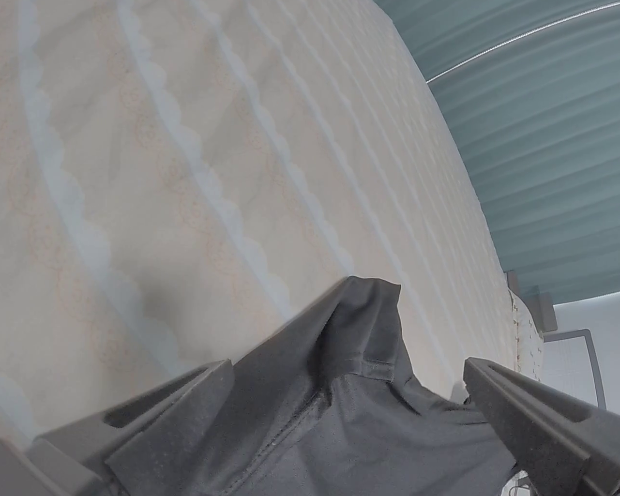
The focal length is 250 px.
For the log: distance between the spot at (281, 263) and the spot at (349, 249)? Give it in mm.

Roughly 80 mm.

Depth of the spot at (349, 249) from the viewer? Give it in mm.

Roughly 233 mm.

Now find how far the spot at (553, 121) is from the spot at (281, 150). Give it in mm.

Roughly 1501 mm.

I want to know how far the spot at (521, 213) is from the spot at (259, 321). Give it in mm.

Roughly 1634 mm.

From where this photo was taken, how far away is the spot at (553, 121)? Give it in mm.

Roughly 818 mm.

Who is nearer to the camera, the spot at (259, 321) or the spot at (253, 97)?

The spot at (259, 321).

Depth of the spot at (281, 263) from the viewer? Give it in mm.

Roughly 177 mm.

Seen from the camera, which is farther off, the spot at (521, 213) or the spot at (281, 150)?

The spot at (521, 213).

